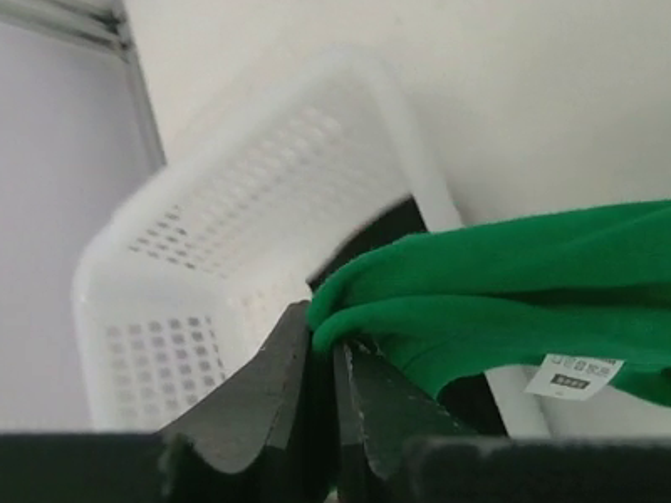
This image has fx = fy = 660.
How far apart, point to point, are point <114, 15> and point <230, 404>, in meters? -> 0.638 m
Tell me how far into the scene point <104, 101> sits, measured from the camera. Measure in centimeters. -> 61.5 cm
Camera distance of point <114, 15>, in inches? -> 25.1 in
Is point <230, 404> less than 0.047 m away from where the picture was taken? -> No
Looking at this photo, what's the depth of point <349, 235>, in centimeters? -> 39.8 cm
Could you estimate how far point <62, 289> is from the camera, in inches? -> 19.6 in
